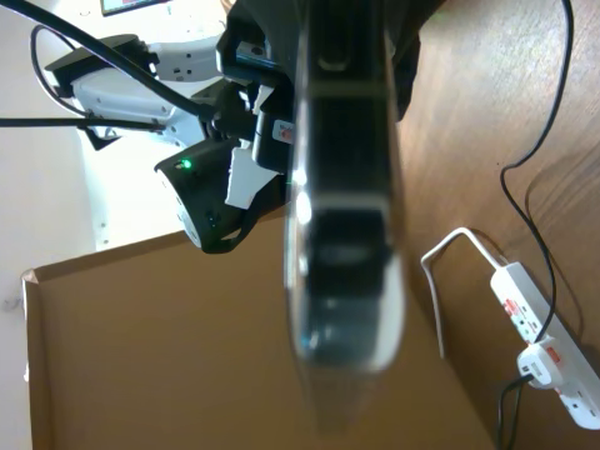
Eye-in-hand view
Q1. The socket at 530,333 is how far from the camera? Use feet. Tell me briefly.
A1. Roughly 1.6 feet.

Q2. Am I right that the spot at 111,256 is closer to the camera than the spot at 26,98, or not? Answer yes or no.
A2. yes

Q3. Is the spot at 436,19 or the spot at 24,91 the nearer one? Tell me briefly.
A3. The spot at 436,19 is in front.

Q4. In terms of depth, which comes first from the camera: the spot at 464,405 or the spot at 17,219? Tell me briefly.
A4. Pretty sure it's the spot at 464,405.

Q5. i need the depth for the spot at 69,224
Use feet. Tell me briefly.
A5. Roughly 9.5 feet.

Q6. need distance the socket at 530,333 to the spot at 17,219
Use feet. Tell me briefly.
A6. Estimated: 10.6 feet.

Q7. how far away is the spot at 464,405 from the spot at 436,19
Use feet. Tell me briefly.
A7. About 2.4 feet apart.

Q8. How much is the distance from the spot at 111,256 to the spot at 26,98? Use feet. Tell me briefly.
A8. Approximately 9.7 feet.

